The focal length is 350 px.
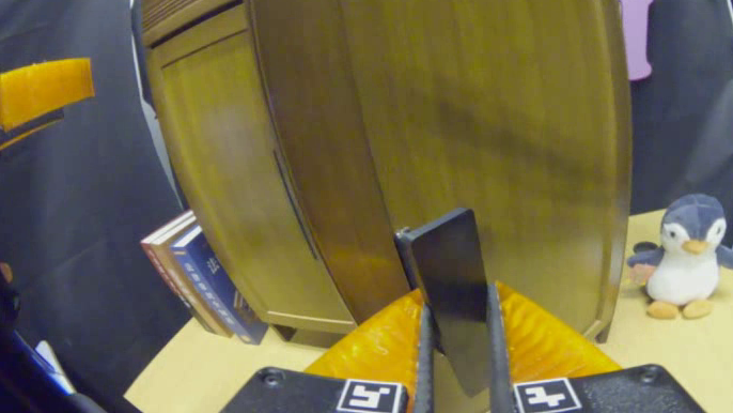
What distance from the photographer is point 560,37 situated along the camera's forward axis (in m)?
0.183

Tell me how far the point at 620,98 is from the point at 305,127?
0.271m

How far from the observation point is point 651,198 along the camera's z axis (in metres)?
0.802

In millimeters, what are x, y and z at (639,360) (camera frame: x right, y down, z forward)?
(382, 297, 356)

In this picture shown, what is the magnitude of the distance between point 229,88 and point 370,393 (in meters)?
0.374

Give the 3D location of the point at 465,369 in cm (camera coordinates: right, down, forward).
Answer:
(3.8, 8.6, 13.7)

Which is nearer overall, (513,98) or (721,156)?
(513,98)

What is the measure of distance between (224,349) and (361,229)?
2.262ft

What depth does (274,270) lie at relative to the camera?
48.7 cm

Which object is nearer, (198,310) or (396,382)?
(396,382)

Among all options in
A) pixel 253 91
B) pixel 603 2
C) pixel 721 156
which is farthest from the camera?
pixel 721 156

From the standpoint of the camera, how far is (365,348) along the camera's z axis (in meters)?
0.104

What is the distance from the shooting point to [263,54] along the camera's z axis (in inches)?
4.43

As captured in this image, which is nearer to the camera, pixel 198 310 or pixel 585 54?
pixel 585 54

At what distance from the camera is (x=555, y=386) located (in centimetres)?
6.5

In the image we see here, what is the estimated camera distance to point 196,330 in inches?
28.42

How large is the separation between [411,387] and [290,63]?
0.420ft

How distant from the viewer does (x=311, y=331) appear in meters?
0.664

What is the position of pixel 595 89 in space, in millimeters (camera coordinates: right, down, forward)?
(182, -105, 216)

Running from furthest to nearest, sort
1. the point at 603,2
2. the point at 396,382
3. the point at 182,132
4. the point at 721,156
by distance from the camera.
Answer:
the point at 721,156
the point at 182,132
the point at 603,2
the point at 396,382

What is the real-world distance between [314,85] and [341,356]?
11.0cm

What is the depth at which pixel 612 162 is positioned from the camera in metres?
0.256

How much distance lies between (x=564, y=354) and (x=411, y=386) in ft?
0.149
